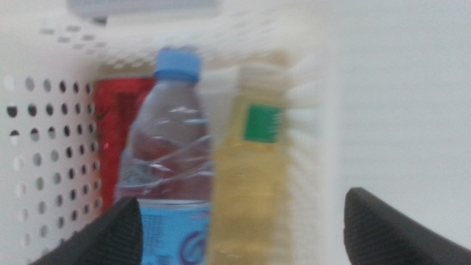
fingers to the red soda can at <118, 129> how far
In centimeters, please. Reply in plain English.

The straight-line distance between the gripper tips and the red soda can at <118, 129> is 18 centimeters.

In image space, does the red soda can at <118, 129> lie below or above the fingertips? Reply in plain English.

In the photo, the red soda can at <118, 129> is above the fingertips.

